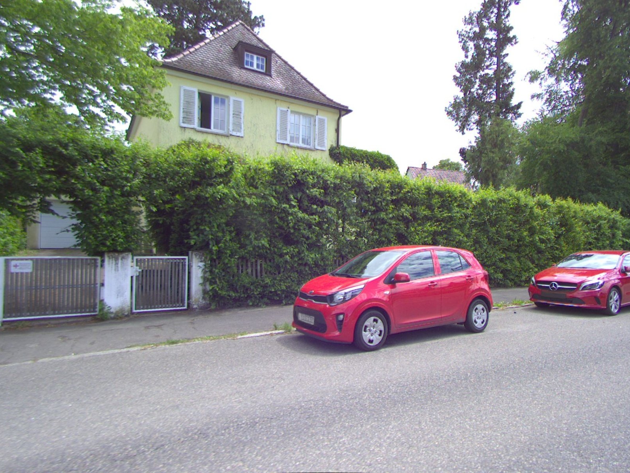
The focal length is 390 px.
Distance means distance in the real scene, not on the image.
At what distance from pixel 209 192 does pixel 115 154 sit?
1.87 m

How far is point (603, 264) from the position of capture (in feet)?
29.7

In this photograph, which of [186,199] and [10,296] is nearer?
[10,296]

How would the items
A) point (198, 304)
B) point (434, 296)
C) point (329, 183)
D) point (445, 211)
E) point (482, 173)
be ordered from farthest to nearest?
point (482, 173) → point (445, 211) → point (329, 183) → point (198, 304) → point (434, 296)

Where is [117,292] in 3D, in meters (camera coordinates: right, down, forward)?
(-3.81, 1.04, 7.63)

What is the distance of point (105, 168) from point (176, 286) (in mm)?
2665

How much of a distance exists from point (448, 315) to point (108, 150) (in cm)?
684

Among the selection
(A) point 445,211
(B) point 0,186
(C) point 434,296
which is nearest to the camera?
(C) point 434,296

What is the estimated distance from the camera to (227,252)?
865 cm

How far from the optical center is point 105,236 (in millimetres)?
7487

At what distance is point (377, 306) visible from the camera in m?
5.64

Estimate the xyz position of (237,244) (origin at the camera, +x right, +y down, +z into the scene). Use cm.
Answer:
(-185, 18, 939)

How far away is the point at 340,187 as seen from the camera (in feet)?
32.8

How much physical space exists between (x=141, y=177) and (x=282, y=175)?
9.93 ft

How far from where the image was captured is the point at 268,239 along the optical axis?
901 centimetres

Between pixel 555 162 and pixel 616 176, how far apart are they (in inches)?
193

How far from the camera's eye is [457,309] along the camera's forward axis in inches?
255

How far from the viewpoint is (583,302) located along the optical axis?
8.42m

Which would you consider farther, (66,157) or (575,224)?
(575,224)

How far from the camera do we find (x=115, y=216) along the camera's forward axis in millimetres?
7489

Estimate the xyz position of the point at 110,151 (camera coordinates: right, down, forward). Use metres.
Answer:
(-3.78, -1.50, 7.32)

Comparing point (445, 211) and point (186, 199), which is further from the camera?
point (445, 211)

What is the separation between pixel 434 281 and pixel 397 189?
4878mm
